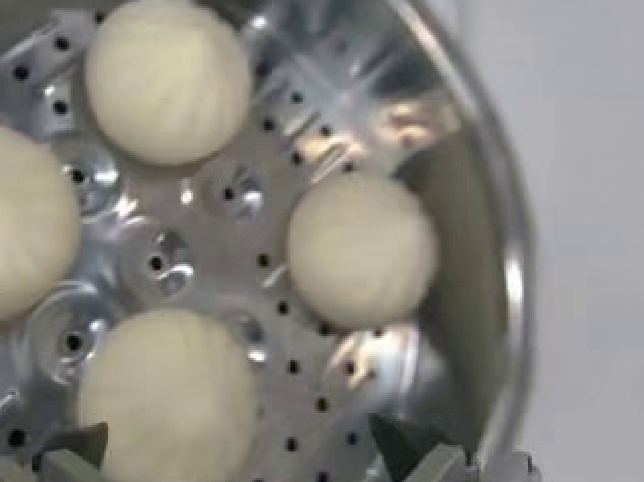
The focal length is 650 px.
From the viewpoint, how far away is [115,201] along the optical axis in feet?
0.930

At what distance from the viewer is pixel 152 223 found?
0.290 m

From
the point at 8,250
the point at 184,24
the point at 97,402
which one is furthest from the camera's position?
the point at 184,24

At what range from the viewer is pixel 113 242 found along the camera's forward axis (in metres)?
0.279

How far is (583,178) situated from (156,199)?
351mm

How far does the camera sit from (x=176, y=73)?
0.877ft

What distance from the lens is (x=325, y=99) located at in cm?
33.6

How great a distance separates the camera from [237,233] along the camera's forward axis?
309 mm

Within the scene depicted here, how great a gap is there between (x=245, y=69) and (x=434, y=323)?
146mm

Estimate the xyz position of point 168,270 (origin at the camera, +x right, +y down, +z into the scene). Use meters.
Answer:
(-0.070, 0.013, 0.288)

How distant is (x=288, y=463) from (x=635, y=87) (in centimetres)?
36.9

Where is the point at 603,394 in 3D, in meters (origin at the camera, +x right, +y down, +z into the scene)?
(0.187, 0.105, 0.467)

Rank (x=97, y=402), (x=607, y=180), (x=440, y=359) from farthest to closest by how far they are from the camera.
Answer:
(x=607, y=180) > (x=440, y=359) > (x=97, y=402)

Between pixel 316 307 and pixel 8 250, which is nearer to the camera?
pixel 8 250

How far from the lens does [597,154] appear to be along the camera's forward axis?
512 mm

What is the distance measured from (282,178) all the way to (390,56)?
7.7 centimetres

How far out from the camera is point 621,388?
1.500 feet

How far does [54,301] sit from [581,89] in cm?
43.1

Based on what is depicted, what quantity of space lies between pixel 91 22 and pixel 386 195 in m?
0.162

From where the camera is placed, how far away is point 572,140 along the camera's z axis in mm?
533

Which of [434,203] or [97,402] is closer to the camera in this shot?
[97,402]

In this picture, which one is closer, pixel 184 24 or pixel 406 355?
pixel 184 24

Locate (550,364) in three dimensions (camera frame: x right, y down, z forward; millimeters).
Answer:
(166, 93, 508)
